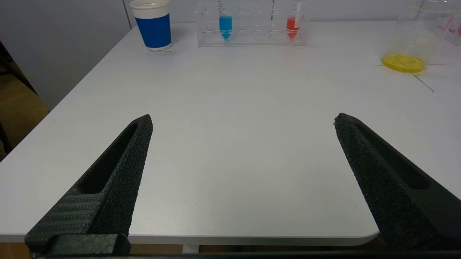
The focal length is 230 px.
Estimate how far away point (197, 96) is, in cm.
36.9
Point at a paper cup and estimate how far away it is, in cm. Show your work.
Pixel: (154, 35)
Opposite edges: (138, 26), (169, 24)
Span in the image = sqrt((169 - 138)^2 + (26 - 24)^2) = 31 px
Actual span ≈ 6.4 cm
Distance from the camera = focal length * actual span / span in the image = 230 * 6.4 / 31 = 47.5 cm
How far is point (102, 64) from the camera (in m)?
0.463
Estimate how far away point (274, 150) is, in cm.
28.0
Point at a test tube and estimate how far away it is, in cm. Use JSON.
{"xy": [224, 15], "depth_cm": 49.4}
